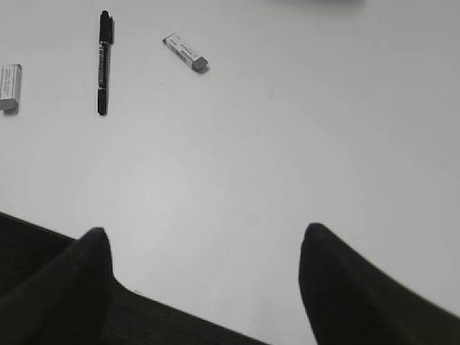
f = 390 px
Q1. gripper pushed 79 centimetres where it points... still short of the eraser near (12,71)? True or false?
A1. false

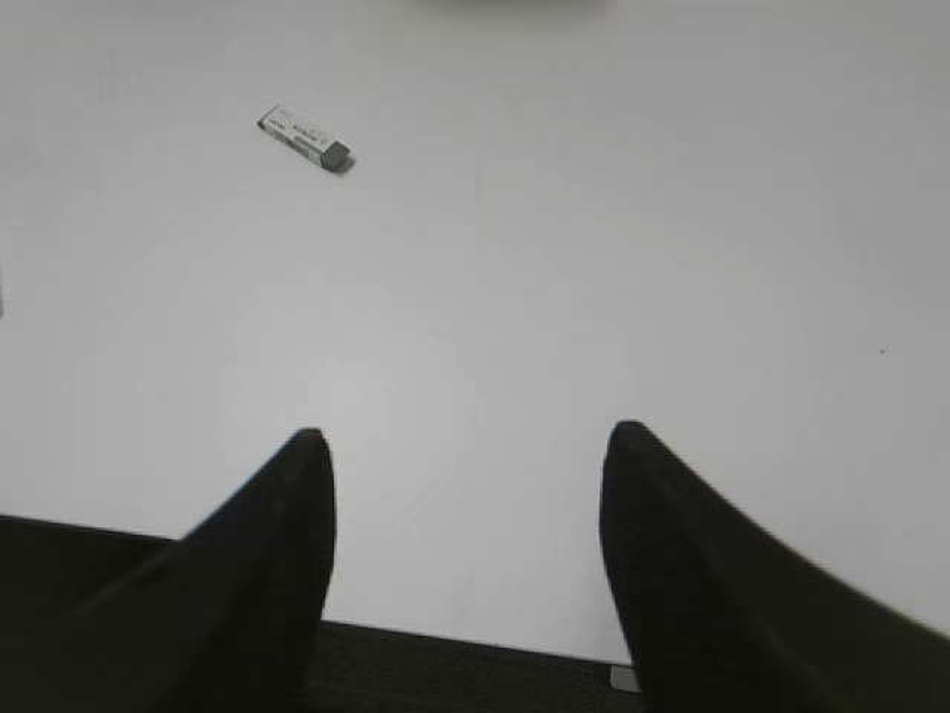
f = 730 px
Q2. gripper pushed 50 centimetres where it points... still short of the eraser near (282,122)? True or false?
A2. false

